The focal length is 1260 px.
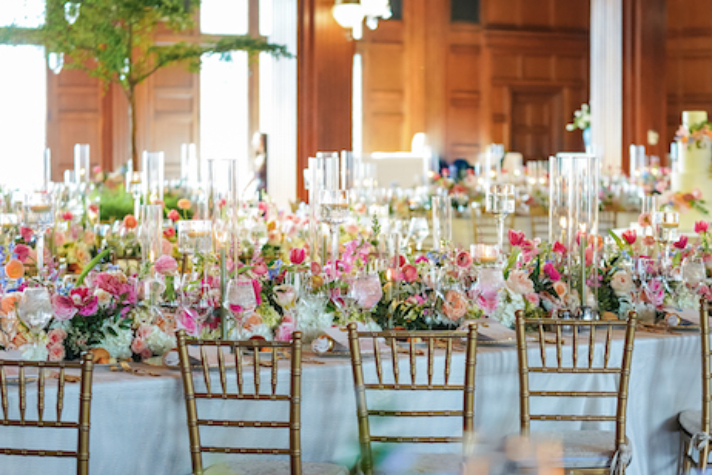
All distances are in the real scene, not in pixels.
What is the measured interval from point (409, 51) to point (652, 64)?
10.4 ft

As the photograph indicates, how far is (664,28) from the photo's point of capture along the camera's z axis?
13.5 metres

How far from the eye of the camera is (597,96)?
1363 centimetres

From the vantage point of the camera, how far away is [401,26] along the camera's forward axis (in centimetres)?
1518

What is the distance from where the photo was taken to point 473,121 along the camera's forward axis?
15.5m

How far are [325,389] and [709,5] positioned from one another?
13.3 m

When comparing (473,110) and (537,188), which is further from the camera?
(473,110)

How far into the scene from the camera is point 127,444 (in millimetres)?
3388

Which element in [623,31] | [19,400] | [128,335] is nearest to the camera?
[19,400]

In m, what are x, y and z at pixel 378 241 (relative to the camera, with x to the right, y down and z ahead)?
(0.09, 0.02, 4.91)

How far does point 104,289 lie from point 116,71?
19.7ft

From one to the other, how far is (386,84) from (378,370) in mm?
12087

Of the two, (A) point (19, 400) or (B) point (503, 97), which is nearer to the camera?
(A) point (19, 400)

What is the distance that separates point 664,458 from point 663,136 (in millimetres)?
10403

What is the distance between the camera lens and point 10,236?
19.9 ft

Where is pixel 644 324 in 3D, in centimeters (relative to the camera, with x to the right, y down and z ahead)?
(101, 30, 439)

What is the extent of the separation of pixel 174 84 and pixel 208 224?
10494mm

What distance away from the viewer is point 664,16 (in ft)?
44.3

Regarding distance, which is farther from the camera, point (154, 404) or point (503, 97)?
point (503, 97)

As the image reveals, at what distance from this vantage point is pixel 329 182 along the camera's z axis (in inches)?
215

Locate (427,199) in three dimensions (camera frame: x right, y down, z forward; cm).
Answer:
(55, -29, 960)

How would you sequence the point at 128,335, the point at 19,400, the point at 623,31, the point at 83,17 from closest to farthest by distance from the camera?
the point at 19,400
the point at 128,335
the point at 83,17
the point at 623,31

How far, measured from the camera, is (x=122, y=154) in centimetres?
1370
